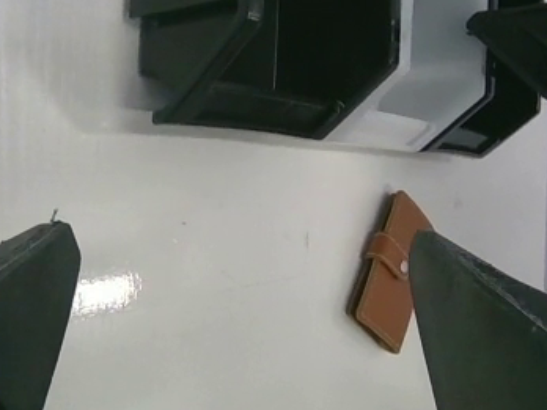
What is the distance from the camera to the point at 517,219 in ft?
2.36

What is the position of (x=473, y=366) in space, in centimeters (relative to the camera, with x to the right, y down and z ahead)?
(3.3, 2.7, 10.5)

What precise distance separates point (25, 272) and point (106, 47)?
0.18 metres

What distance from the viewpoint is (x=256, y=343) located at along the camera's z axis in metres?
0.37

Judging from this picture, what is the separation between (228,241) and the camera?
13.65 inches

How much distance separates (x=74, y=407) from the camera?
0.28 metres

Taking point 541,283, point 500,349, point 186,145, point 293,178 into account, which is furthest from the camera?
point 541,283

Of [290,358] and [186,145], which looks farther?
[290,358]

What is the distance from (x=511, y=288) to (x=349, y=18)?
0.819 ft

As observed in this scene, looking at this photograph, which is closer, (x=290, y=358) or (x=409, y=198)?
(x=290, y=358)

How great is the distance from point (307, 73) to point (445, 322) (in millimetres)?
245

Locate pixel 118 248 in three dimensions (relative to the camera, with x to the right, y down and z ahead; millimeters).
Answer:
(-73, 21, 292)

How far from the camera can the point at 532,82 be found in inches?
14.73

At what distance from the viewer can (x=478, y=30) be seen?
1.300ft

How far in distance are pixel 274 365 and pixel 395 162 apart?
18.8cm

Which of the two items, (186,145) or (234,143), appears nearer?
(186,145)

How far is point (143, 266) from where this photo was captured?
11.95 inches

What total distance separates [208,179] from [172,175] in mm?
25

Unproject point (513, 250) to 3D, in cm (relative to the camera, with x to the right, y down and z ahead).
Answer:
(27.4, 5.2, 71.8)

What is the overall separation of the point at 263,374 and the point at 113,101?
7.58 inches

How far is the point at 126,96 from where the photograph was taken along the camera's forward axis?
287 mm

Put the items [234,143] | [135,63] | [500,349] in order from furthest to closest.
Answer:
[234,143] > [135,63] > [500,349]

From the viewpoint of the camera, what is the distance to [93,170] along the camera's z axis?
10.93 inches
